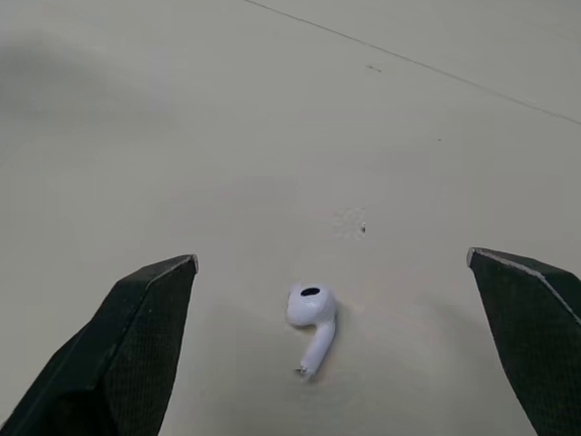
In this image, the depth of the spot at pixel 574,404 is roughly 6 cm.
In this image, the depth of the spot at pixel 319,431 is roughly 11 cm.
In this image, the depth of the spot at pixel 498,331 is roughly 9 cm.
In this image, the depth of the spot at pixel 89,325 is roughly 7 cm.
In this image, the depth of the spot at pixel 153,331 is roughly 7 cm.
